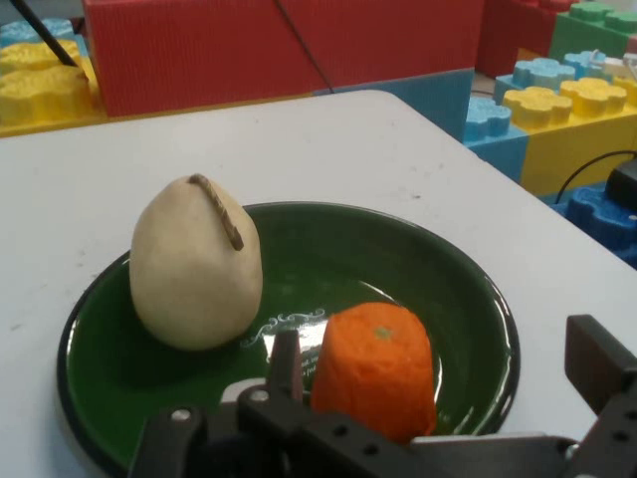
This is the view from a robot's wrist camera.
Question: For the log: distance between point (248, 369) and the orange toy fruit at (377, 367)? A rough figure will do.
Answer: roughly 91 mm

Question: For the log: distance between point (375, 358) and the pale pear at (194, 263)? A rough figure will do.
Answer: roughly 96 mm

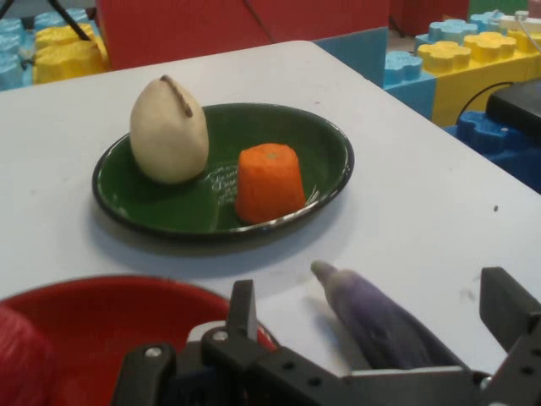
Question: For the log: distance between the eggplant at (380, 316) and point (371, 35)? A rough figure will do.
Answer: roughly 959 mm

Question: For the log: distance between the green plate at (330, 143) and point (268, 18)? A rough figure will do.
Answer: roughly 633 mm

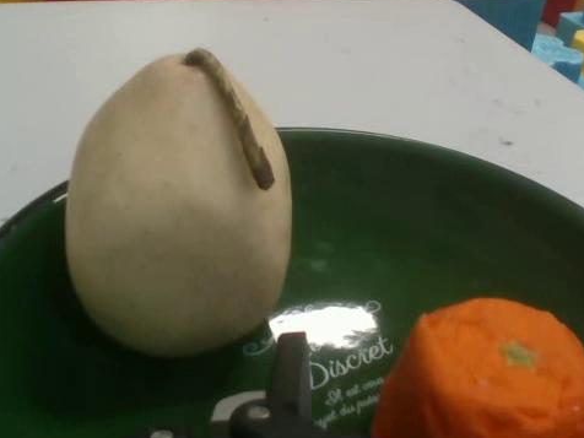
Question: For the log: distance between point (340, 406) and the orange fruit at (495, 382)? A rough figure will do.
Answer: roughly 68 mm

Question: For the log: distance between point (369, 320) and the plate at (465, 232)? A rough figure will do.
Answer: roughly 58 mm

